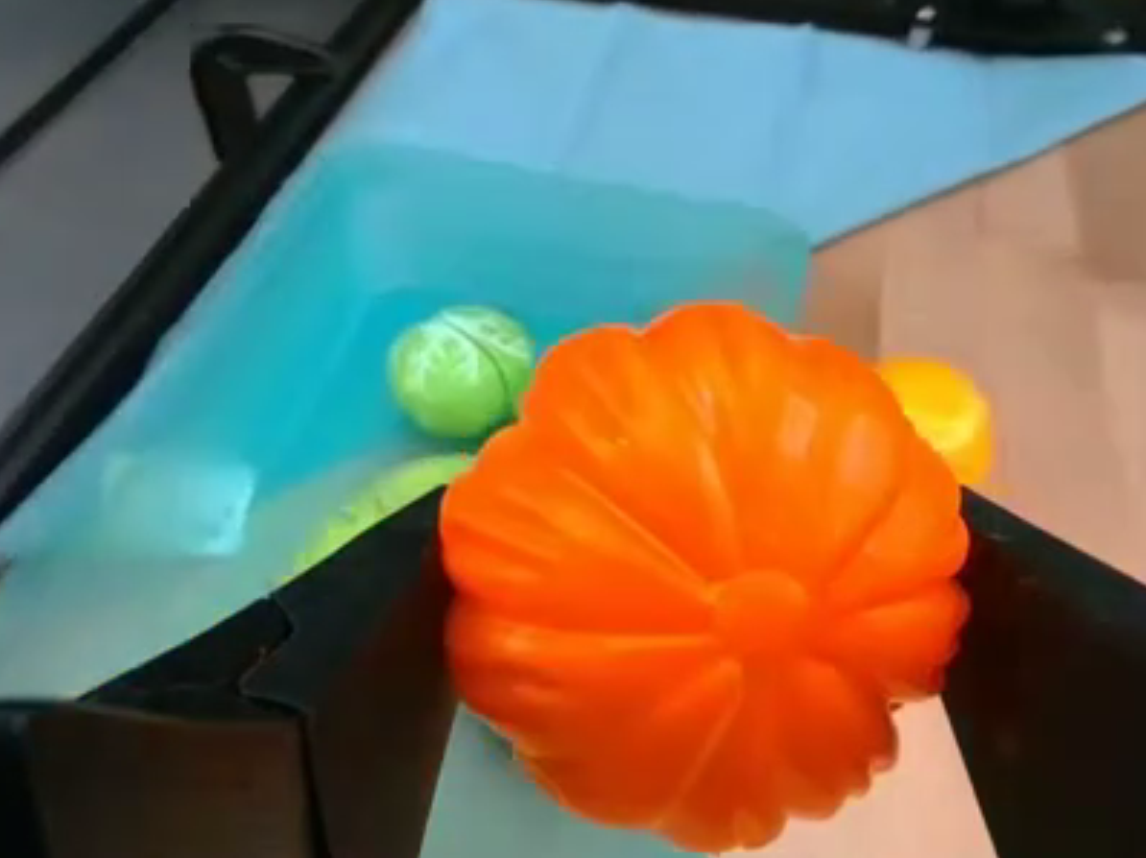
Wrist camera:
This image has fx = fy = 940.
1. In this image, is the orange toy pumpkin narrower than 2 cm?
No
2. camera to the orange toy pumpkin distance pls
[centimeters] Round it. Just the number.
8
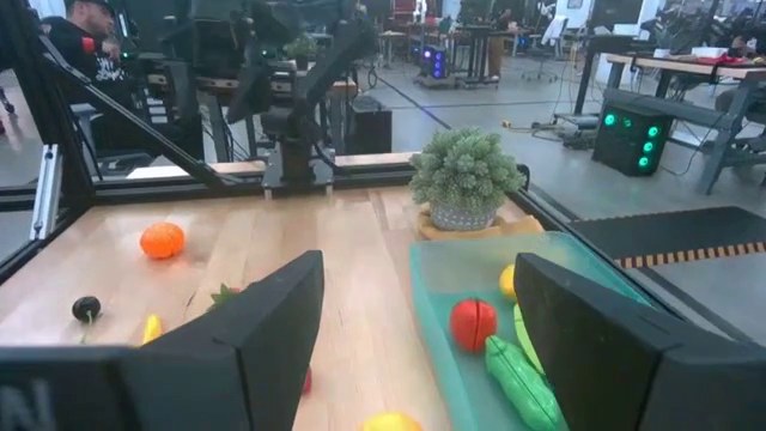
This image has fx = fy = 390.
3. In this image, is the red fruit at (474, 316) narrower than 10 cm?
Yes
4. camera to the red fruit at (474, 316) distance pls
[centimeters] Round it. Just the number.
36
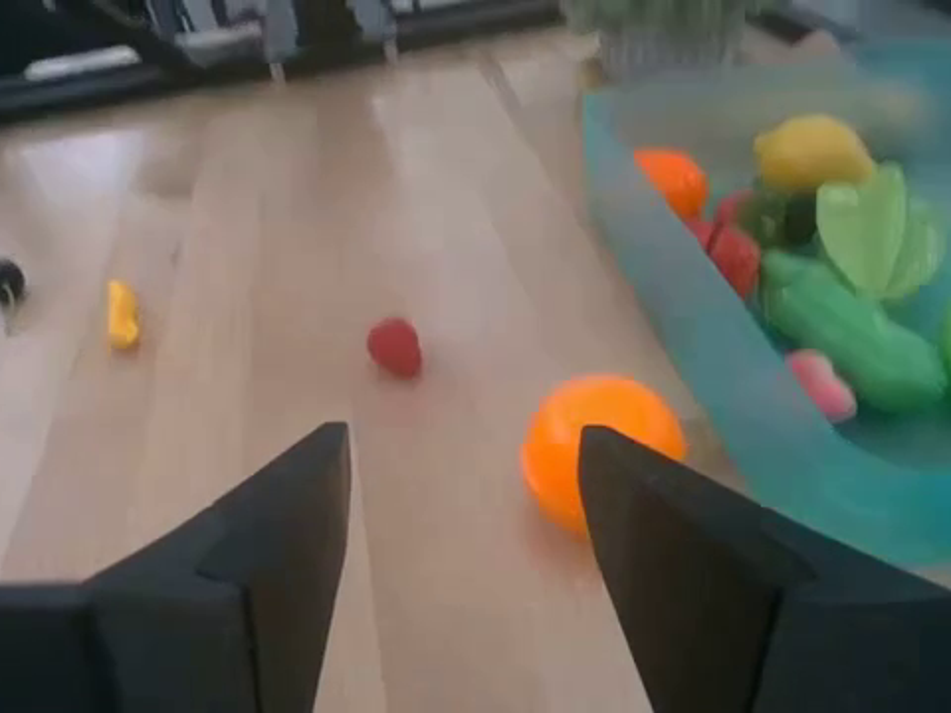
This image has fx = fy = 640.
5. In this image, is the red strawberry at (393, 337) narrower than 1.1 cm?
No
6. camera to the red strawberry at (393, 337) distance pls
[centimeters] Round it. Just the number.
29
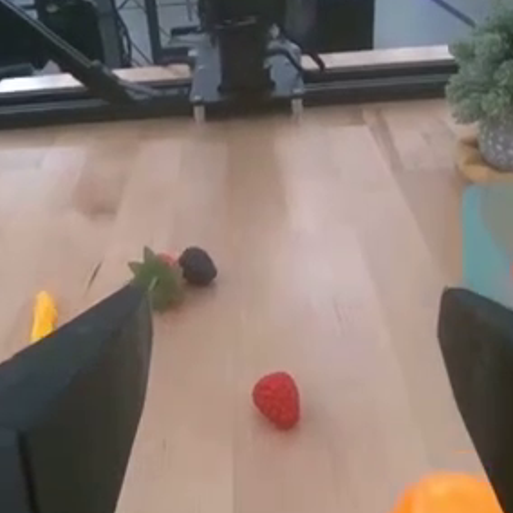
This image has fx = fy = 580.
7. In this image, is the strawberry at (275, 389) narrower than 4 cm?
Yes
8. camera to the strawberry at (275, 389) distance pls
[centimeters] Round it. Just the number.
30
